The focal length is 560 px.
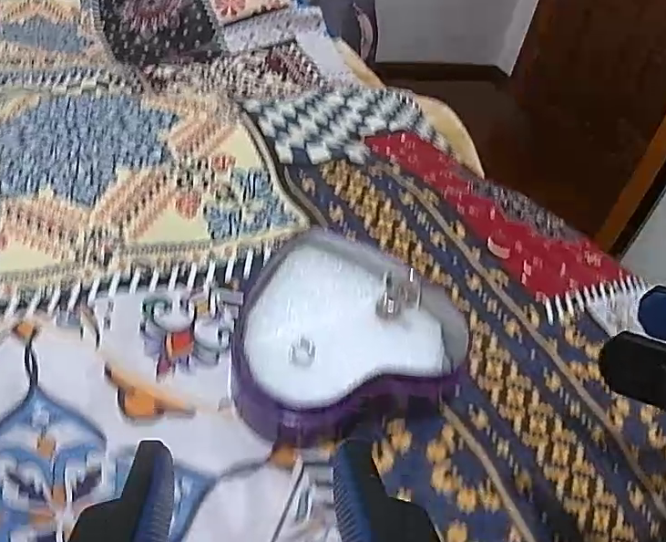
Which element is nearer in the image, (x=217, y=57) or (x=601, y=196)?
(x=217, y=57)

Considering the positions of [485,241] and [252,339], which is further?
[485,241]

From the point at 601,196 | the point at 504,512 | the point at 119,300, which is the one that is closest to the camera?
the point at 504,512

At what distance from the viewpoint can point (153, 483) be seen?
0.101m

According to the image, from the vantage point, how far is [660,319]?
0.175 m

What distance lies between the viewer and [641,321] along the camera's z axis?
0.595 feet

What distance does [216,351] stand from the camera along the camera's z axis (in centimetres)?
24.9

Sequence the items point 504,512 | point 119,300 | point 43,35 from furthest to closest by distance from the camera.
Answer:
1. point 43,35
2. point 119,300
3. point 504,512

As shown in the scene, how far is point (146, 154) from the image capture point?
1.023 feet

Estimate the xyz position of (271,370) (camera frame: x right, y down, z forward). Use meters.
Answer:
(-0.025, 0.040, 0.222)

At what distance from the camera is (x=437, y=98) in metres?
2.008

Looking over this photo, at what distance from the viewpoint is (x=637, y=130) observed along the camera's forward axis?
1.648 meters

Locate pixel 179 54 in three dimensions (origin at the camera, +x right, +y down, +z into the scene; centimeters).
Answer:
(-18.4, -27.3, 64.4)

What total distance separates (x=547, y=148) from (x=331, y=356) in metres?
2.024

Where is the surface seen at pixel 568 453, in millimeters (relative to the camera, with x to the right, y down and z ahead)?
(110, 80, 231)

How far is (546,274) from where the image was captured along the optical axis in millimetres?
323

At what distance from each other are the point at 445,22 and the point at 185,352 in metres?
1.974

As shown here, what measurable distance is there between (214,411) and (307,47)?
1.880 ft

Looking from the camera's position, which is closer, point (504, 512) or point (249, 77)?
point (504, 512)

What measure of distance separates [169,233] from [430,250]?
0.145 meters

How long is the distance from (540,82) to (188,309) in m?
2.093

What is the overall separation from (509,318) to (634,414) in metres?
0.086

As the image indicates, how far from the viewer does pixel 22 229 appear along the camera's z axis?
0.852ft
